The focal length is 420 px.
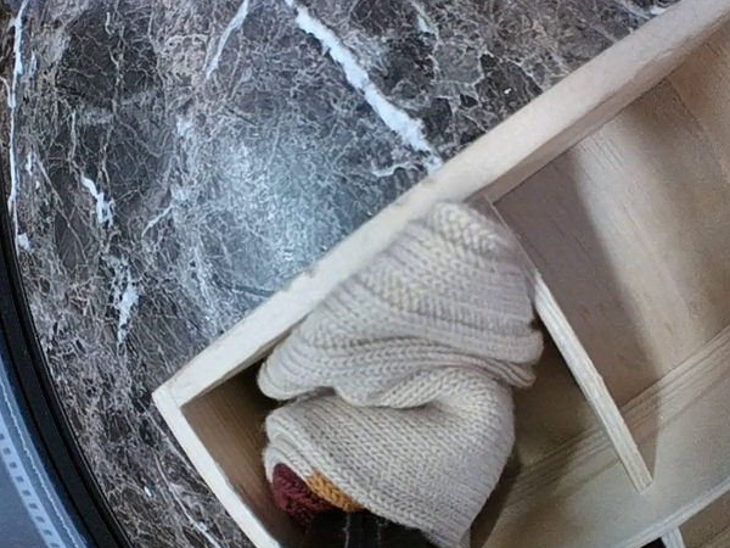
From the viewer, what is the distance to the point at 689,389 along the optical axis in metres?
0.085

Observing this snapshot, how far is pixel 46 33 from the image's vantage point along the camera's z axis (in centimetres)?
16.0

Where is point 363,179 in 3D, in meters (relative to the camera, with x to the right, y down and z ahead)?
(-0.001, -0.028, 0.121)

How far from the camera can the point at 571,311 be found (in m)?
0.108

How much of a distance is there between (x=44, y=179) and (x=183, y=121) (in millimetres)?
98

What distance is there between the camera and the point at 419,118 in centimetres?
11.5

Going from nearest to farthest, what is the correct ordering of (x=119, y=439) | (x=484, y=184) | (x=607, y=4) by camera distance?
(x=484, y=184) → (x=607, y=4) → (x=119, y=439)

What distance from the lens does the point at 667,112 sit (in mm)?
94

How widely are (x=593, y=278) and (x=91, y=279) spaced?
19.1 cm

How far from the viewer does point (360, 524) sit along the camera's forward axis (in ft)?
0.220

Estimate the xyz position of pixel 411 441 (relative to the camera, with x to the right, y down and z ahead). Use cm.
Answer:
(0.9, 3.1, 7.4)

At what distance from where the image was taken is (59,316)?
166mm

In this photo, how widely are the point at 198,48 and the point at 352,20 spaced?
0.198ft

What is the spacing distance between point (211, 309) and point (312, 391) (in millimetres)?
74

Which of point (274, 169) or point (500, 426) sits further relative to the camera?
point (274, 169)

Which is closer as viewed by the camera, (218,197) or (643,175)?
(643,175)

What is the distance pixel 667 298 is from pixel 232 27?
169 mm

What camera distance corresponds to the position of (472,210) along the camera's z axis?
0.228 feet

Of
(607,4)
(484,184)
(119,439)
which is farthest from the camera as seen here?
(119,439)

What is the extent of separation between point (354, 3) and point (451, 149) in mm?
60

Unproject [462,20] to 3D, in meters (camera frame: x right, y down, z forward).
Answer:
(0.030, -0.077, 0.108)

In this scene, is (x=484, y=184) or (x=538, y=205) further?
(x=538, y=205)

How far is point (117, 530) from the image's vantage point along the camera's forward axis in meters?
0.173
